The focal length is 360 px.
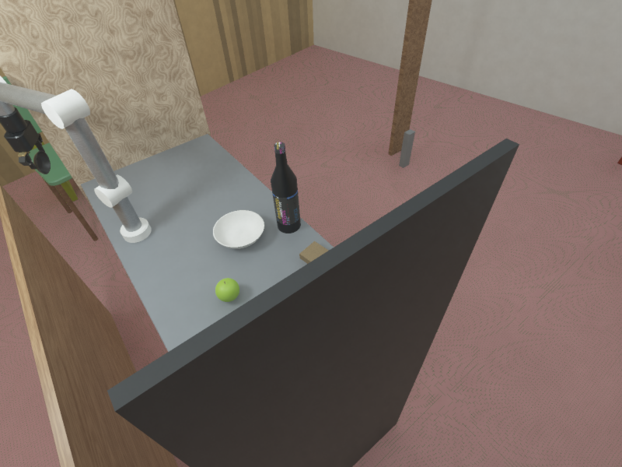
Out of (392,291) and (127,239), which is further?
(127,239)

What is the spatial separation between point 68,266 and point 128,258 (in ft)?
2.00

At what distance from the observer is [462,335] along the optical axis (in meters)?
1.68

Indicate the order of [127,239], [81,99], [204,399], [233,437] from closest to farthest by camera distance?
[204,399], [233,437], [81,99], [127,239]

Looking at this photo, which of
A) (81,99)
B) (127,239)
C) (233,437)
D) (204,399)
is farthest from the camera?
(127,239)

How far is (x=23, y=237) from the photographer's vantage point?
1135 mm

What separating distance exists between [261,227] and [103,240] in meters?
1.54

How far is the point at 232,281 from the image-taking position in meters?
0.96

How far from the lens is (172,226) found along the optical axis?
118.9cm

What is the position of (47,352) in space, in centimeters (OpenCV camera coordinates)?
(-58.8, 26.7, 80.6)

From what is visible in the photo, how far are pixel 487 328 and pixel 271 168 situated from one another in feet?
5.63

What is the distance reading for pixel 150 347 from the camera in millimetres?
1703

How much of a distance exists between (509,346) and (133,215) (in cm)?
163.9

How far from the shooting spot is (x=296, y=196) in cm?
106.2

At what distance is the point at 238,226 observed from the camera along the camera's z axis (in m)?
1.17

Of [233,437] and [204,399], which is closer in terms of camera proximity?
[204,399]

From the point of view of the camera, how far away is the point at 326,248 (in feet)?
3.50

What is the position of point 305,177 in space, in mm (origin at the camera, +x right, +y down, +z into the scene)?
(-41, -397, 2540)

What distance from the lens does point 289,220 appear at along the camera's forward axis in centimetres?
110.6

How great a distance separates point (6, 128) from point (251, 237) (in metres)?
0.81

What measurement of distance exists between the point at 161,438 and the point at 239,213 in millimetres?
866

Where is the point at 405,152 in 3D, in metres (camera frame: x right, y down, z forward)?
(0.647, -0.551, 2.469)

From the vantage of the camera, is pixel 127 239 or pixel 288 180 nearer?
pixel 288 180
